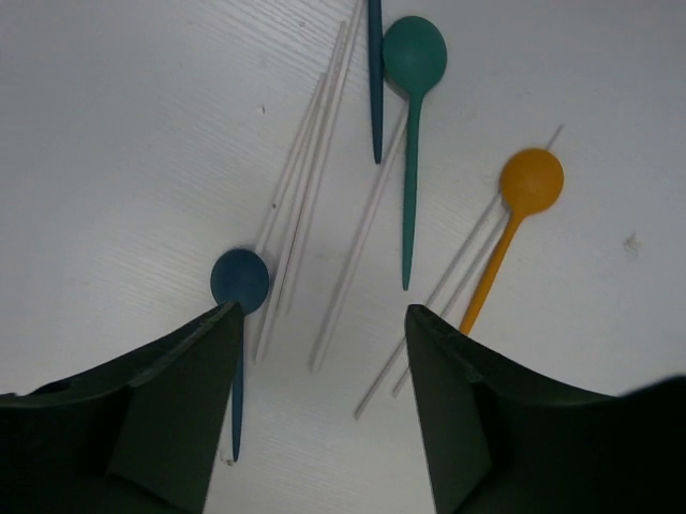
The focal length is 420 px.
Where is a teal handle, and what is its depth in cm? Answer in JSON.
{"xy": [415, 104], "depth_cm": 25.6}
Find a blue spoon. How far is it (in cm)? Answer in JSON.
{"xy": [239, 278], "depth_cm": 27.1}
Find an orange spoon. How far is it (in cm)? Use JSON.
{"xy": [532, 177], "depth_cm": 28.0}
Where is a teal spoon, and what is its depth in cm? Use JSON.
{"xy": [415, 53], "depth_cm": 24.8}
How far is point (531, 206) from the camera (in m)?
0.283
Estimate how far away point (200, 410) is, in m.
0.109
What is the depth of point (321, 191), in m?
0.276
